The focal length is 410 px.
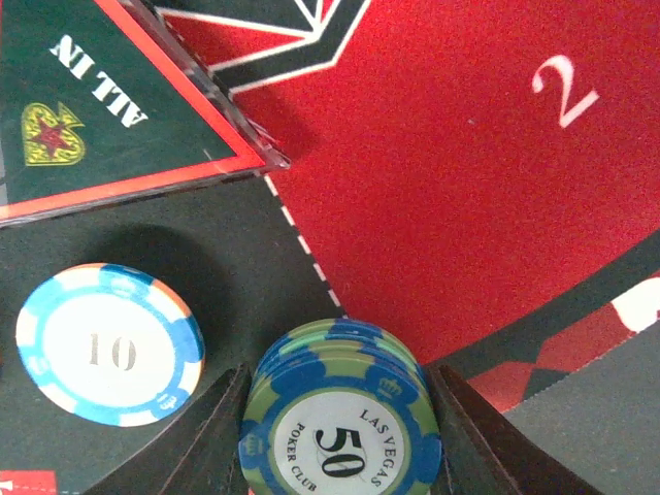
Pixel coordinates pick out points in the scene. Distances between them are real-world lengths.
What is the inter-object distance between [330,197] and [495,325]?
0.052 metres

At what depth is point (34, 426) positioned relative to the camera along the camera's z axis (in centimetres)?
11.1

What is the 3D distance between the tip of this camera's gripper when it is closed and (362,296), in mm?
23

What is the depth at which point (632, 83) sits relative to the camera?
3.20 inches

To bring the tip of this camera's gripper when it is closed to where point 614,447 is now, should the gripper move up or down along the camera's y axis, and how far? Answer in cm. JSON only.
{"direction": "down", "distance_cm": 2.4}

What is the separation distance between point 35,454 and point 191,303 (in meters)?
0.070

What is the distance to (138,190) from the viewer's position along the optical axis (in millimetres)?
79

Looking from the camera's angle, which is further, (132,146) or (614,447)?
(614,447)

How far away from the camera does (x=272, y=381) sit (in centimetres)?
7.5

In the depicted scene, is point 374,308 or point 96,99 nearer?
point 96,99

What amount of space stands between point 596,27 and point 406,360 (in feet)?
0.248

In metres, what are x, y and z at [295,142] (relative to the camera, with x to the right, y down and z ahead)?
(-0.006, -0.022, 0.086)

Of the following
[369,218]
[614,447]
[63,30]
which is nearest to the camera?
[63,30]

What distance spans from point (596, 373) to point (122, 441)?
13.1 centimetres

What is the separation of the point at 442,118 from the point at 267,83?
37 mm

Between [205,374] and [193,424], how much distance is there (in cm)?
4.1

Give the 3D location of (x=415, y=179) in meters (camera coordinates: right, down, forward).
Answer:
(0.019, -0.015, 0.088)

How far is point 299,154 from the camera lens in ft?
0.283

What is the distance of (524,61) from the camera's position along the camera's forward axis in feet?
0.263

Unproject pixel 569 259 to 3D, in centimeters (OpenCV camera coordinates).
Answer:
(5.7, 0.2, 9.4)

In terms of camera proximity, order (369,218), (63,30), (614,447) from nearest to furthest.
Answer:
(63,30) < (369,218) < (614,447)

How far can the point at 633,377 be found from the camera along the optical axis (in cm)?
10.6

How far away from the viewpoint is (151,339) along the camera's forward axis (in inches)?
3.45

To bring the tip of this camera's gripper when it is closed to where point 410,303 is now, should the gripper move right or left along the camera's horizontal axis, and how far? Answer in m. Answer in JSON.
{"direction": "right", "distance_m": 0.018}

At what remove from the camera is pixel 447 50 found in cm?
7.9

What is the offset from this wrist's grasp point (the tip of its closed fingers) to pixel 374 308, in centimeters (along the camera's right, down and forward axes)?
(0.9, -1.9, 0.3)

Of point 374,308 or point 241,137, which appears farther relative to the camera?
point 374,308
